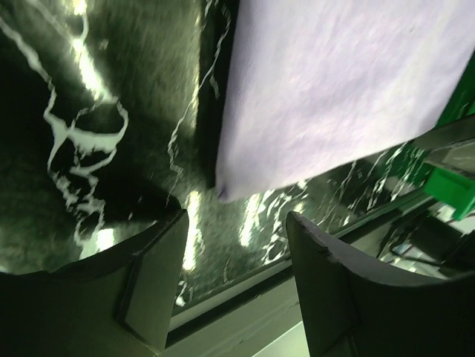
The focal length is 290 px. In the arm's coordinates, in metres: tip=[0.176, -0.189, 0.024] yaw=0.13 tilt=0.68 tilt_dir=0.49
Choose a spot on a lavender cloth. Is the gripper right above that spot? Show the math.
Lavender cloth: pixel (337, 81)
Spot straight below the gripper: (214, 199)
Gap right in the picture ≈ 0.068 m
Gap up in the picture ≈ 0.057 m
Picture right, in the arm's axes = (cos(yaw), sin(yaw)) = (cos(0.13), sin(0.13)) = (0.992, 0.130)
Picture up, in the arm's axes = (-sin(yaw), cos(yaw)) = (-0.130, 0.992)
Move = gap right × picture right + gap up × picture up = 0.068 × (0.992, 0.130) + 0.057 × (-0.130, 0.992) = (0.060, 0.065) m
Goal = tip + move = (0.176, -0.189) + (0.060, 0.065) = (0.236, -0.124) m
Length of the move = √(0.060² + 0.065²) = 0.088 m
Lined up (within 0.02 m)? 0.088 ≥ 0.02, so no
